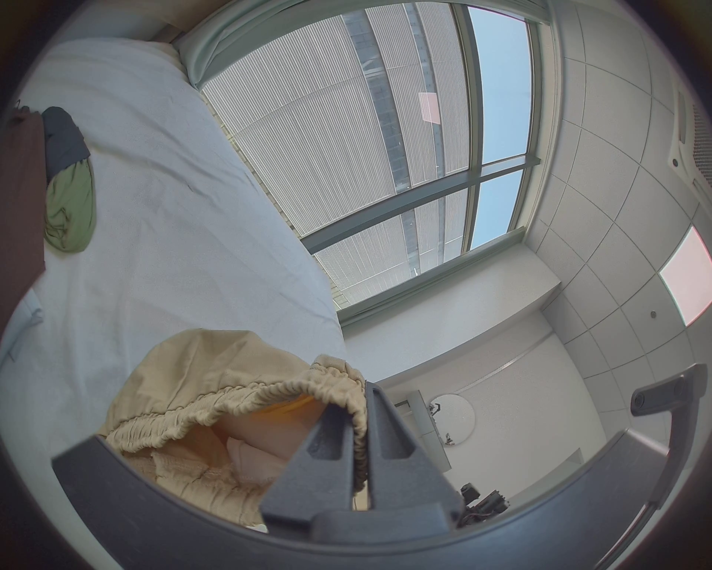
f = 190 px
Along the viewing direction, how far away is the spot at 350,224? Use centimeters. 147.7 cm, roughly.
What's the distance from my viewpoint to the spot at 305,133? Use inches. The depth is 37.3 in.
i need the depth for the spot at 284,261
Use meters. It's 0.914 m away.
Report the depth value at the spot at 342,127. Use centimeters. 98.2 cm from the camera.
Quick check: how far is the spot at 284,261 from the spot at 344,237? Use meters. That's roughly 0.687 m.
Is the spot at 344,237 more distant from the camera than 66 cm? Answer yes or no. yes
